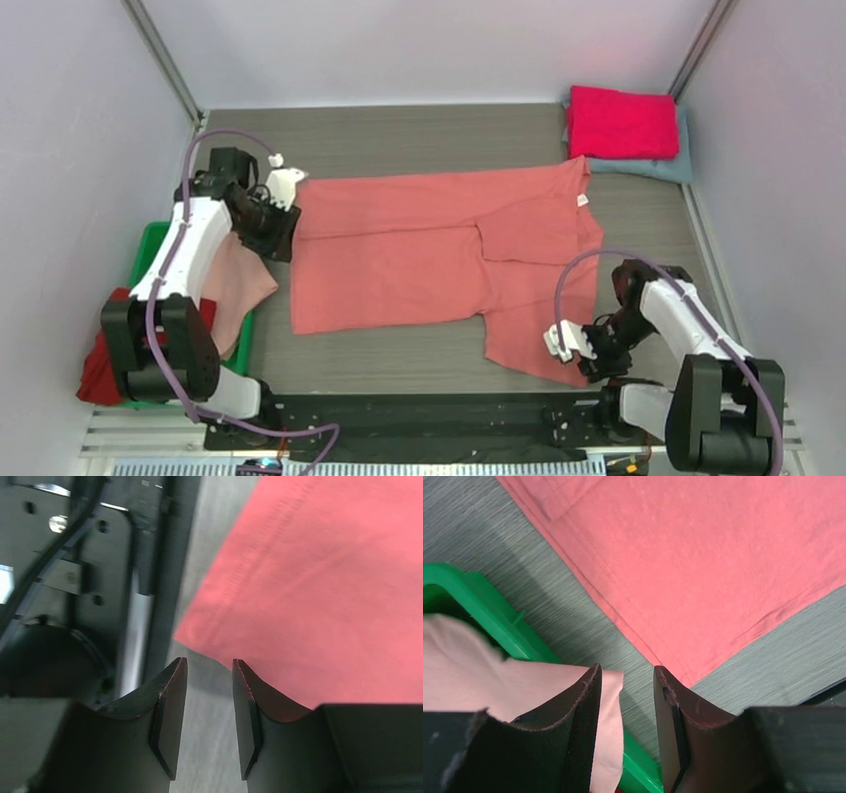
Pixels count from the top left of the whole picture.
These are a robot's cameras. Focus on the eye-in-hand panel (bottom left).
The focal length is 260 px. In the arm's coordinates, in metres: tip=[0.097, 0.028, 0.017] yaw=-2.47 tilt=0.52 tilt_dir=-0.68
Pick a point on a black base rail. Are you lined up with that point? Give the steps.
Black base rail: at (86, 575)
Spot straight below the gripper: (210, 655)
Gap right in the picture ≈ -0.072 m
Gap up in the picture ≈ 0.048 m
Picture right, in the arm's axes = (cos(yaw), sin(yaw)) = (cos(-2.47), sin(-2.47)) = (-0.783, -0.622)
Picture up, in the arm's axes = (-sin(yaw), cos(yaw)) = (0.622, -0.783)
Move = gap right × picture right + gap up × picture up = -0.072 × (-0.783, -0.622) + 0.048 × (0.622, -0.783) = (0.086, 0.007) m
Goal = tip + move = (0.097, 0.028) + (0.086, 0.007) = (0.183, 0.035) m
Length of the move = √(0.086² + 0.007²) = 0.086 m
Lined up (within 0.02 m)? 0.086 ≥ 0.02, so no
